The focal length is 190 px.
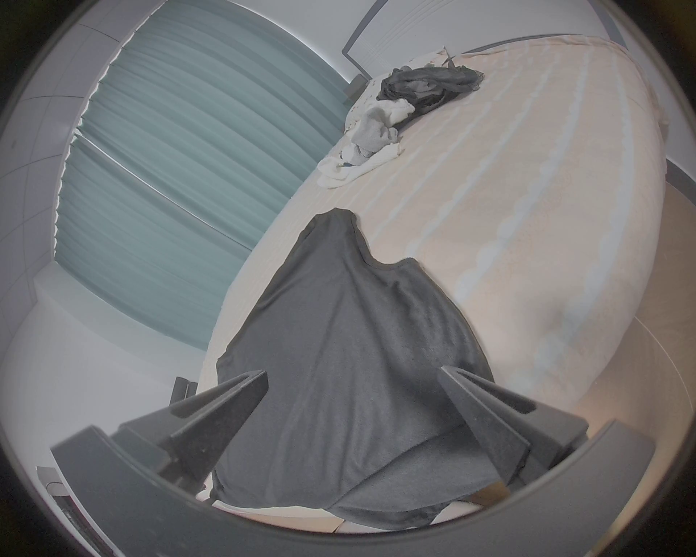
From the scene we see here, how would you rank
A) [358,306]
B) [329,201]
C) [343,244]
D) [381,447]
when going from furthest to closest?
[329,201] > [343,244] > [358,306] > [381,447]

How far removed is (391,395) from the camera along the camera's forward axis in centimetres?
13.6

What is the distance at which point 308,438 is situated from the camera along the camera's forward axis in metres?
0.167

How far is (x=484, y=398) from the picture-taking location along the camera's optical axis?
53mm

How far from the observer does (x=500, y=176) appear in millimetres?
147

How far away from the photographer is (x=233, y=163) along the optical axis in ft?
4.064

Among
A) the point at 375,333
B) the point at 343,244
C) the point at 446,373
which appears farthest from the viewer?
the point at 343,244

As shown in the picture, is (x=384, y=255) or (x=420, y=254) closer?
(x=420, y=254)

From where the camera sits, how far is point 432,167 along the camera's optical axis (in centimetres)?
23.8

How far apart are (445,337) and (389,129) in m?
0.455

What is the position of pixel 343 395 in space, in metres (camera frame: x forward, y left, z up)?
(0.168, 0.005, -0.116)

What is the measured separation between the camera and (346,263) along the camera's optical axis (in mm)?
265

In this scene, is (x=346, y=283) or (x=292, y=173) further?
(x=292, y=173)

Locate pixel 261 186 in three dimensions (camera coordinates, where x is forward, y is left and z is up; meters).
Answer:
(1.420, 0.731, 0.788)

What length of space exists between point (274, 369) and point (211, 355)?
2.556ft

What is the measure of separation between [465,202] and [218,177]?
1773mm

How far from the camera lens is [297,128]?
1.272 metres

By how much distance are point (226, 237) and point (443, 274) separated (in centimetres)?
187.6

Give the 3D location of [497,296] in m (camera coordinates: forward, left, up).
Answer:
(0.112, -0.107, -0.013)

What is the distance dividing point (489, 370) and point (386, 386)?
0.082m

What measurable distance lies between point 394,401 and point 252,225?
179.3cm

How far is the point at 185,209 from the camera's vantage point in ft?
4.142

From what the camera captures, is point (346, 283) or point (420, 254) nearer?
point (420, 254)
